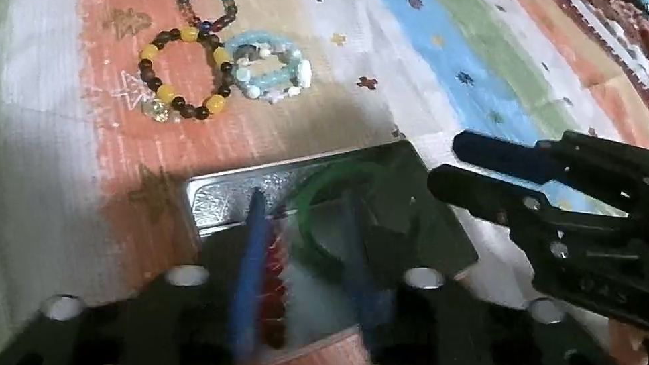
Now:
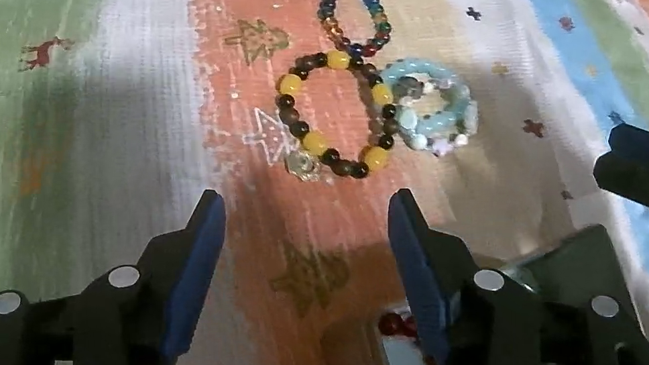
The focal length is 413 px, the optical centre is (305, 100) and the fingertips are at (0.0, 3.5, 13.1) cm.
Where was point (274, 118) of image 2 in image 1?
[135, 77]
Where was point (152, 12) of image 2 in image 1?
[48, 5]
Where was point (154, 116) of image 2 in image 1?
[46, 80]
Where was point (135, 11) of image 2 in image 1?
[36, 5]
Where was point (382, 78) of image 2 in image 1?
[224, 45]
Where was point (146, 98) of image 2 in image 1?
[41, 67]
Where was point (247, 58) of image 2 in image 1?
[118, 36]
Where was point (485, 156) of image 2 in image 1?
[316, 103]
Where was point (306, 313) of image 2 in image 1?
[158, 219]
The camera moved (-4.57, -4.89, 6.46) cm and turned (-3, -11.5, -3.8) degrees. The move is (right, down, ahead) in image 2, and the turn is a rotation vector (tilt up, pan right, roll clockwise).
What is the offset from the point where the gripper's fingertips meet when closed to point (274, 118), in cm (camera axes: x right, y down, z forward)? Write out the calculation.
Same point in image 1: (135, 77)
Lens distortion: small
With the camera's turn undone = (135, 77) rotated by (3, 11.5, 3.8) degrees = (228, 49)
Shift in y = 49 − 118 = -69 px
Pixels from centre = 49 − 100 = -51 px
Depth = (focal length × move down − pixels from centre × move ahead) / shift = (413 × (-4.89) − (-51) × 6.46) / (-69) = (-2019.57 − (-329.46)) / (-69) = -1690.11 / (-69) = 24.5 cm
Right of the camera = (x − centre x) × depth / focal length = (274 − 305) × 24.5 / 413 = -1.8 cm
Down from the camera = (y − centre y) × depth / focal length = (118 − 100) × 24.5 / 413 = 1.1 cm
From the fingertips = (right, down, depth) − fingertips = (-1.8, 1.1, 24.5) − (0.0, 3.5, 13.1) = (-1.8, -2.4, 11.4) cm
Between the fingers? no
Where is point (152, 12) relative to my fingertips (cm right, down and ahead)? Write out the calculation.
Same point in image 1: (48, 5)
Lens distortion: too large to triangulate
Depth by eye ≈ 26.1 cm
Right of the camera ≈ -10.4 cm
Down from the camera ≈ -5.9 cm
From the fingertips = (right, down, depth) − fingertips = (-10.4, -5.9, 26.1) − (0.0, 3.5, 13.1) = (-10.4, -9.4, 13.0) cm
Between the fingers? no
